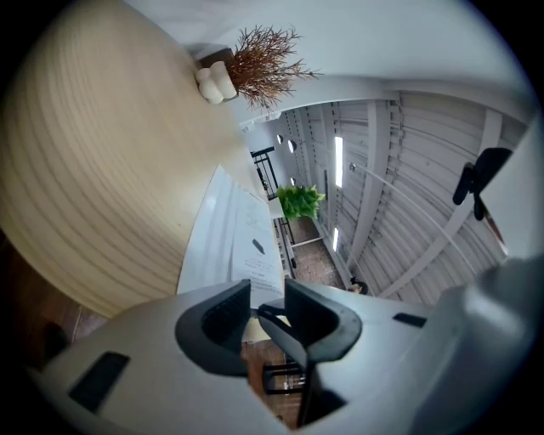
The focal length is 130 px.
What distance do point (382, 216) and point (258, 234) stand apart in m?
3.266

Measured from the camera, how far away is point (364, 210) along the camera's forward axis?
2.488 m

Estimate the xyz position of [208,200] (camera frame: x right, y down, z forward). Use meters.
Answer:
(-0.090, -0.024, 0.173)

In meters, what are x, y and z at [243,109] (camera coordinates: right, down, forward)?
(-0.273, -1.049, 1.020)

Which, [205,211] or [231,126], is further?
[231,126]

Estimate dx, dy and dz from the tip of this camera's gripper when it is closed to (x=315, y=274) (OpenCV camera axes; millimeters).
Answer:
(1504, 1944, 3947)

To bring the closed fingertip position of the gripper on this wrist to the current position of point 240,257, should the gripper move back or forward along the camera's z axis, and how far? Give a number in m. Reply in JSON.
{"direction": "forward", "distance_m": 0.063}

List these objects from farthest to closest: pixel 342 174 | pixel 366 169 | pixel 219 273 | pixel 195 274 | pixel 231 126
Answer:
pixel 342 174 > pixel 366 169 > pixel 231 126 > pixel 219 273 > pixel 195 274

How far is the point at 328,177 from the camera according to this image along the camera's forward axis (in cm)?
372.9

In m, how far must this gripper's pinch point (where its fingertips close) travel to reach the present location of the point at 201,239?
0.093

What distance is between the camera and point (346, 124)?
8.050ft

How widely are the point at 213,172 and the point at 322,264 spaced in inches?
184.82

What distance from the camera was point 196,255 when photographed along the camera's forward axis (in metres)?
0.117

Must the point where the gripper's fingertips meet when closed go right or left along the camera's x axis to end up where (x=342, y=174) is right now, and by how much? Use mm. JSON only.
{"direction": "right", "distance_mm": 1584}

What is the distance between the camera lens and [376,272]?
2.822 metres

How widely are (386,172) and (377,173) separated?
0.248 metres

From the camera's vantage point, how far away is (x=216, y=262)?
137 mm

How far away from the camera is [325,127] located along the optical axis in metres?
2.981

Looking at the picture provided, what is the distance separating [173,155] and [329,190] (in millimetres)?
4383

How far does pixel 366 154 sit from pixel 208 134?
3173mm

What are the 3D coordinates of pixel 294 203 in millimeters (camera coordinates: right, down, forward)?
(110, -64, 607)

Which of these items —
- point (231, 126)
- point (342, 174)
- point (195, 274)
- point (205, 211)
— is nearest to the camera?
point (195, 274)

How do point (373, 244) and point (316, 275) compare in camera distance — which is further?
point (316, 275)

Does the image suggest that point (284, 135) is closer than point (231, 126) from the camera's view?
No

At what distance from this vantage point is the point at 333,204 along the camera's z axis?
4.166m

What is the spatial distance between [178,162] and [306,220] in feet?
15.159

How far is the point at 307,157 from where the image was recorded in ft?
15.339
